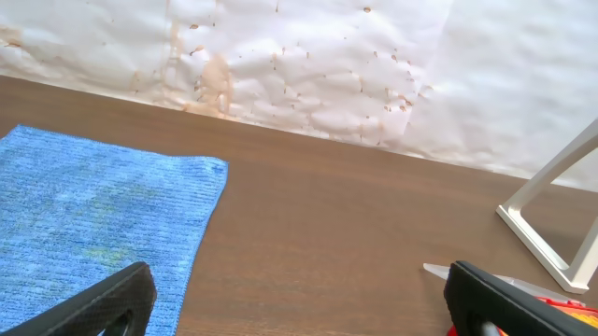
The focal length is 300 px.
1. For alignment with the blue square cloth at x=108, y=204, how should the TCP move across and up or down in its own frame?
You'd move 8.6 in to the left and 4.4 in down.
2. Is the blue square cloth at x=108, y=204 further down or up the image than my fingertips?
The blue square cloth at x=108, y=204 is further up in the image.
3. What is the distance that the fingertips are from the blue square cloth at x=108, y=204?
Distance is 12.4 in.
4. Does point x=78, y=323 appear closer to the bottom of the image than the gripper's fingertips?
Yes.
